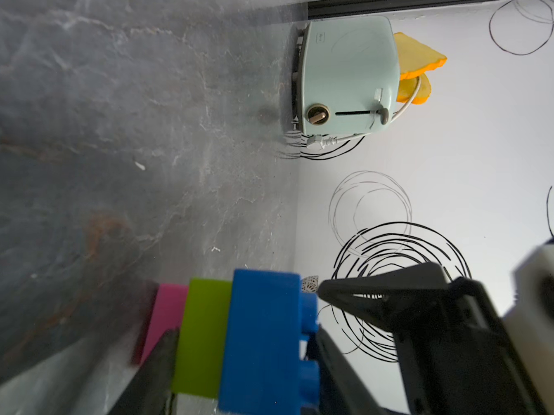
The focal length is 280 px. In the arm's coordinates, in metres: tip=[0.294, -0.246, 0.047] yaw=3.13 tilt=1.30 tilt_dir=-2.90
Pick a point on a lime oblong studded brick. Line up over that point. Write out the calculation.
Lime oblong studded brick: at (204, 320)
Where the gripper would land: (139, 317)
Error right in the picture ~ -0.012 m (measured in the arm's xy plane; from this camera angle, the point appears right of the landing spot)
Error up in the picture ~ 0.014 m
Picture right, in the arm's axes = (cos(yaw), sin(yaw)) = (cos(3.13), sin(3.13)) = (-1.000, 0.012)
Picture up, in the arm's axes = (-sin(yaw), cos(yaw)) = (-0.012, -1.000)
Move = error right * picture right + error up * picture up = -0.012 * (-1.000, 0.012) + 0.014 * (-0.012, -1.000) = (0.012, -0.014) m
Target = tip + move = (0.294, -0.246) + (0.012, -0.014) = (0.306, -0.260) m
Distance to move = sqrt(0.012**2 + (-0.014)**2) = 0.018 m
Lined up before the move (within 0.02 m)? 0.018 < 0.02, so yes
